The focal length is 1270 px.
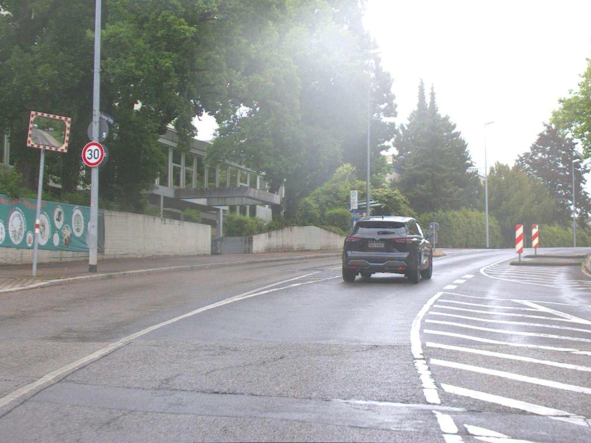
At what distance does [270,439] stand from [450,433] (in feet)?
4.11

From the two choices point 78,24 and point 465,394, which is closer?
point 465,394

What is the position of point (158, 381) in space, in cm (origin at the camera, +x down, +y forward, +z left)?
(141, 1121, 121)

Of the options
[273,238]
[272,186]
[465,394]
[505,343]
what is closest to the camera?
[465,394]

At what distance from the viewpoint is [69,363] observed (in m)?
12.5

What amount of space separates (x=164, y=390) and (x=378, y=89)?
5225 cm

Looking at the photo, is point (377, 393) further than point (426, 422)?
Yes

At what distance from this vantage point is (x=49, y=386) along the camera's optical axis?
10.9m

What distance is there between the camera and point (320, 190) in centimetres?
6873

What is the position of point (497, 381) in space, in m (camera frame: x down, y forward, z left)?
(1.40, 11.20, -1.79)

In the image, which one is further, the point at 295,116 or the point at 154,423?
the point at 295,116

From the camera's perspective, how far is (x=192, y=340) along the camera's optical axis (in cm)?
1480

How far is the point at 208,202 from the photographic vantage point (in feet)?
185

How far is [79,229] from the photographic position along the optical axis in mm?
38786

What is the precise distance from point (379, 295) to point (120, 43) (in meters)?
12.9

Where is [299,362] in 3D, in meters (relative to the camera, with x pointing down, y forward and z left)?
(1.40, 12.65, -0.04)

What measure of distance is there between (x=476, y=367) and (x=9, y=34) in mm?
25201

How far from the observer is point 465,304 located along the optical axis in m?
21.6

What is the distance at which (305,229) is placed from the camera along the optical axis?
64.5 meters

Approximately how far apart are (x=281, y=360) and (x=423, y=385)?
6.88 feet

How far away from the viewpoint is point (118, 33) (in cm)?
3320

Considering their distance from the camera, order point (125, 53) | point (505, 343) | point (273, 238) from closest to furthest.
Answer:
point (505, 343), point (125, 53), point (273, 238)

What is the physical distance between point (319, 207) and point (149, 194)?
31.3 meters
